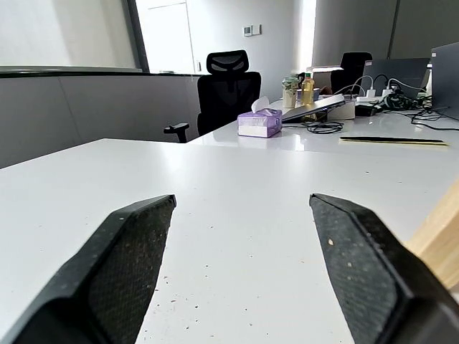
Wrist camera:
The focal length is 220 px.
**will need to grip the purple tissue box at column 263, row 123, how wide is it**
70 mm

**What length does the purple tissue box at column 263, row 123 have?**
128 mm

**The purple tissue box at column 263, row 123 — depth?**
590 mm

